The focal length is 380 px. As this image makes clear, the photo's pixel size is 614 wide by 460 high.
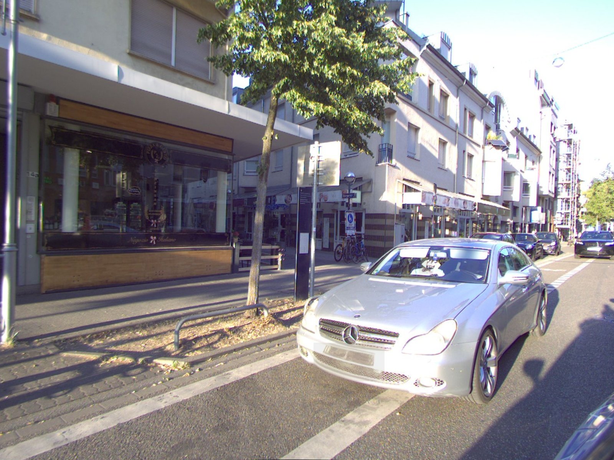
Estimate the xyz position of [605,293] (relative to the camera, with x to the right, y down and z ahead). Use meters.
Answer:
(7.04, 1.44, 9.23)

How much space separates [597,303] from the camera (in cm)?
793

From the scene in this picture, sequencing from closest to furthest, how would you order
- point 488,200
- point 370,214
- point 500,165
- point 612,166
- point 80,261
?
point 80,261 → point 370,214 → point 488,200 → point 500,165 → point 612,166

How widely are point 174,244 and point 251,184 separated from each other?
63.5 ft

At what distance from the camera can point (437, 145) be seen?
70.5 ft

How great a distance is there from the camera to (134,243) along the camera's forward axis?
8322 mm

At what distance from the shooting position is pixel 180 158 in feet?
30.0

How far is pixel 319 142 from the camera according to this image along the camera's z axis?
6931mm

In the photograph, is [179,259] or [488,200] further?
[488,200]

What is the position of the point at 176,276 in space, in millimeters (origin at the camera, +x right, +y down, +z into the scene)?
(-3171, 1099, 9165)

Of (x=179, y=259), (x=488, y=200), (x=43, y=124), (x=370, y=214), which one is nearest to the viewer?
(x=43, y=124)

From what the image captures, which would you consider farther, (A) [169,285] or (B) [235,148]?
(B) [235,148]

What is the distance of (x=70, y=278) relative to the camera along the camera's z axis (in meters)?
7.41

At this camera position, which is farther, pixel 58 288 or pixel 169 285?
pixel 169 285

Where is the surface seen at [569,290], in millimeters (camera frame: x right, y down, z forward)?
(6465, 1430, 9620)

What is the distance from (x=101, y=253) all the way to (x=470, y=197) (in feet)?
66.7

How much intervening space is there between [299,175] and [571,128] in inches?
2434

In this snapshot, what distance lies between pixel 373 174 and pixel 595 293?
411 inches

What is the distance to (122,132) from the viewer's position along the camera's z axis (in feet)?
26.5

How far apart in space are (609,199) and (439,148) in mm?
38408

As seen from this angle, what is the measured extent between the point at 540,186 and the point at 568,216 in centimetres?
1740

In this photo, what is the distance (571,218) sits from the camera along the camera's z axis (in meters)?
61.9

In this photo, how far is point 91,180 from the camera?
16.7m
